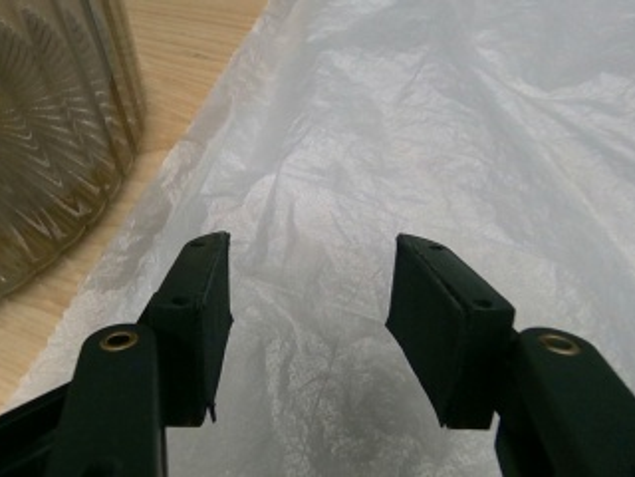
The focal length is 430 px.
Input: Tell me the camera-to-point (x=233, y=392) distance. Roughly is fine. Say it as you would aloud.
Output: Five inches.
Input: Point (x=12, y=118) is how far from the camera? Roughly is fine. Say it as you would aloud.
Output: Four inches.
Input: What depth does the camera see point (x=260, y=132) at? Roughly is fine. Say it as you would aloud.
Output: Seven inches.
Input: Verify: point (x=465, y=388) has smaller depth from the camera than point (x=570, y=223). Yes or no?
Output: Yes.
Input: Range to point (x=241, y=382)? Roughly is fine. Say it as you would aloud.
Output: Five inches.
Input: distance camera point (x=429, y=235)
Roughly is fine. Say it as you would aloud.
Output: Six inches.
